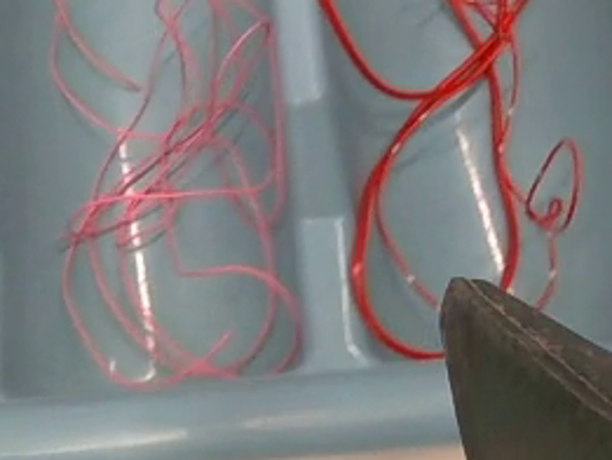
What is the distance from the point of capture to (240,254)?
1.122 ft

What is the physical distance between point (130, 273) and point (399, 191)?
105 mm

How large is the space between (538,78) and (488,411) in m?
0.241

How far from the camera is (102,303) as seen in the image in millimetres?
340

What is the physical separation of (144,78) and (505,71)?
14.2 centimetres

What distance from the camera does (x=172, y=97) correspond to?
367 mm

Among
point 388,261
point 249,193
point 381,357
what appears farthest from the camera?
point 249,193

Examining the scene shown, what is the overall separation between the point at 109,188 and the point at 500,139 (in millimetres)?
150

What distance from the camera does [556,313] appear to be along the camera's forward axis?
1.055ft

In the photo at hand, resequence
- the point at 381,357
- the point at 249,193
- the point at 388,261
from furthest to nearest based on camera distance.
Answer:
the point at 249,193 → the point at 388,261 → the point at 381,357

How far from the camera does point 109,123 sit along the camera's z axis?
0.364m

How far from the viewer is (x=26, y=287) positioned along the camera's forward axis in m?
0.321

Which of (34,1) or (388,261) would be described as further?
(34,1)

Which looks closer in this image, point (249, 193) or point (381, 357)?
point (381, 357)

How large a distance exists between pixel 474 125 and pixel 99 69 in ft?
0.499

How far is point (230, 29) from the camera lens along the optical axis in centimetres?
37.1

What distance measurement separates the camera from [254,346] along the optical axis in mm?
329

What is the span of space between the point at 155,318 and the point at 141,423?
3.85 inches

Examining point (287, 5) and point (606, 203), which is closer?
point (287, 5)

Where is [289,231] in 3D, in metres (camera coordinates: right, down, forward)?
(-0.006, 0.000, 0.307)

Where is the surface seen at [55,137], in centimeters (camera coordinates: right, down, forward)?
(-9.8, -3.6, 35.1)

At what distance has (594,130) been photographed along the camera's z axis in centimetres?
34.2

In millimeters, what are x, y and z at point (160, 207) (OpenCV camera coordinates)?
(-57, -9, 351)
